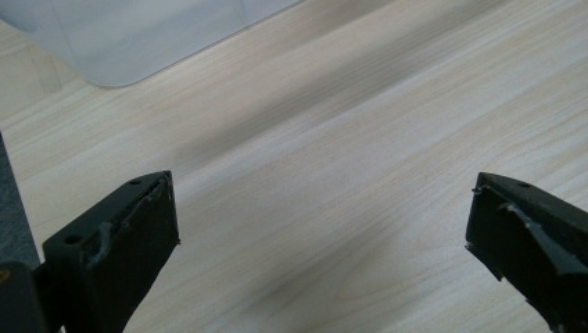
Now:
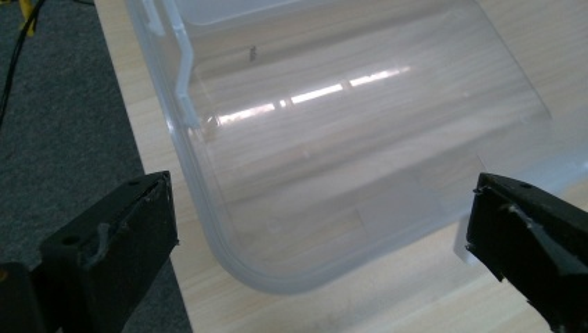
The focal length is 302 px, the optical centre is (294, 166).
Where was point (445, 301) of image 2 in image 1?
[372, 106]
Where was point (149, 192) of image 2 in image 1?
on the gripper
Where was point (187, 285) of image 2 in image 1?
[8, 122]
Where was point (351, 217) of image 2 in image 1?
[227, 19]
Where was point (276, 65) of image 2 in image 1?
out of view
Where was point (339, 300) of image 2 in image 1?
[211, 119]
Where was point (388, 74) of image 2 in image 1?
out of view
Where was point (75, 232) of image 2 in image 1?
on the gripper
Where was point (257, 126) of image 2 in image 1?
out of view
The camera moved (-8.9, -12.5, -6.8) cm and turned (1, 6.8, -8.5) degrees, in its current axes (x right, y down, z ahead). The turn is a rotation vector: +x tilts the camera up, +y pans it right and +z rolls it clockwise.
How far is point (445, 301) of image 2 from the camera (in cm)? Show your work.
In image 1: (372, 106)
Lens distortion: small
With the camera's turn undone = (372, 106) rotated by (-1, -6.8, 8.5) degrees = (342, 122)
Parallax in y = 122 - 301 = -179 px
Pixels from centre = 122 - 166 = -44 px
Depth = (focal length * move down - pixels from centre * move ahead) / parallax = (302 * (-12.5) - (-44) * (-6.8)) / (-179) = (-3775 - 299.2) / (-179) = -4074.2 / (-179) = 22.8 cm
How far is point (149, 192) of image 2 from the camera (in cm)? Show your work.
In image 1: it moves with the camera, so can't triangulate
Depth ≈ 7.8 cm
